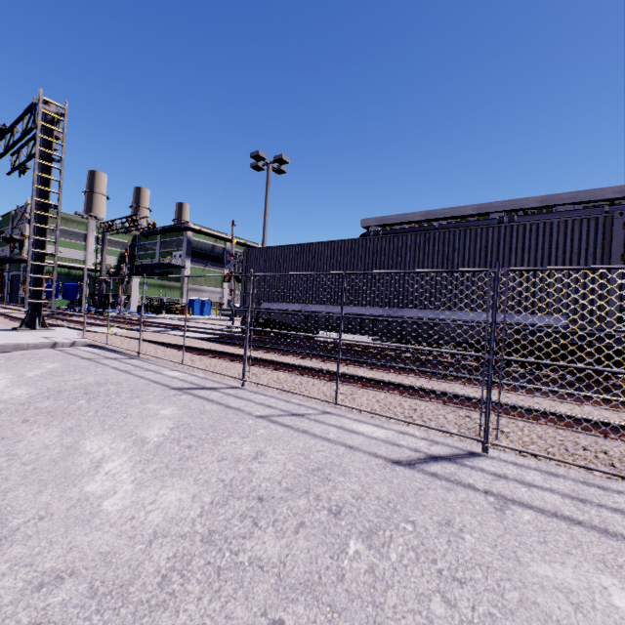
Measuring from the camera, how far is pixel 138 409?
4426mm

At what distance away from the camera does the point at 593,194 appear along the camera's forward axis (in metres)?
20.2

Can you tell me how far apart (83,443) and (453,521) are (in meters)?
4.03

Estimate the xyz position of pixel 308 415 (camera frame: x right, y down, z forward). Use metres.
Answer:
(-0.07, 1.54, 4.66)

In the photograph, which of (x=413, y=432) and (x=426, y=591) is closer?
(x=426, y=591)

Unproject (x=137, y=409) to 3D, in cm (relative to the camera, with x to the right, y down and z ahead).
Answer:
(-248, 137, 442)

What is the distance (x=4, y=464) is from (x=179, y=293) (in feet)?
165

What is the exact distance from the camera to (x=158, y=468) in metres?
3.16

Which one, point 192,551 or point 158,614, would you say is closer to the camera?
point 158,614

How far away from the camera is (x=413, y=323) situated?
955 centimetres

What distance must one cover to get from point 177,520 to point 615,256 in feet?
31.5

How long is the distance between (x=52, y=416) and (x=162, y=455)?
239 centimetres

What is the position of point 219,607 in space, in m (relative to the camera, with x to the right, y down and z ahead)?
(-0.56, 1.79, 1.89)

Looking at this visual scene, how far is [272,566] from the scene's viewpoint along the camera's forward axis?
209cm

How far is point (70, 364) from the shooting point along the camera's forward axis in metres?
7.25

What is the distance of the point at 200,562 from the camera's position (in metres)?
2.17

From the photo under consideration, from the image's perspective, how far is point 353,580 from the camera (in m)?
1.96

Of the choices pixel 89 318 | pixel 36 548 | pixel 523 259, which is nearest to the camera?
pixel 36 548

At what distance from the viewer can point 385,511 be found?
8.09 feet

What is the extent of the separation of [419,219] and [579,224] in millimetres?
20019

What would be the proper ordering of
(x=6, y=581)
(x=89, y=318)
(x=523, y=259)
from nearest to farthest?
(x=6, y=581)
(x=523, y=259)
(x=89, y=318)

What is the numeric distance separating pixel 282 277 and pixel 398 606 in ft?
37.9
